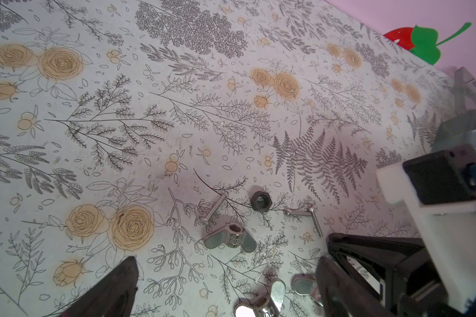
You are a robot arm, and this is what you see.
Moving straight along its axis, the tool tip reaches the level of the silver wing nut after 6 cm.
